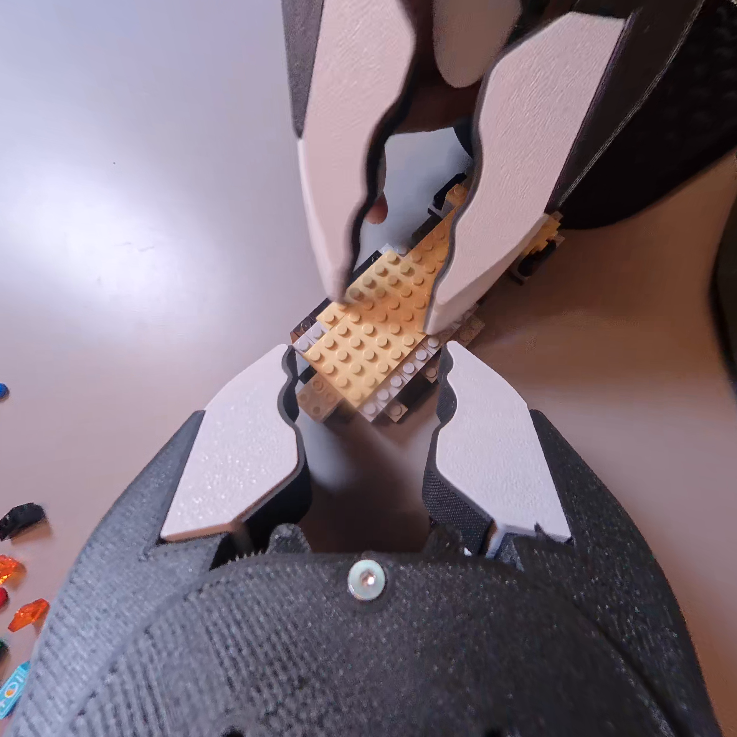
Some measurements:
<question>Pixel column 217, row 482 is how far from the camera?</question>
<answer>Approximately 6.9 centimeters</answer>
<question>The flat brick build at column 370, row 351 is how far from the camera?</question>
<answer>Approximately 13.1 centimeters</answer>
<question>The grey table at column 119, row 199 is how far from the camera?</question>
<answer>Approximately 17.1 centimeters</answer>
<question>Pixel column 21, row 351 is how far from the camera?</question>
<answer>Approximately 15.2 centimeters</answer>
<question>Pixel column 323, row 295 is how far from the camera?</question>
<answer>Approximately 16.0 centimeters</answer>
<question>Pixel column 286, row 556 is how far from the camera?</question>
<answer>Approximately 5.3 centimeters</answer>
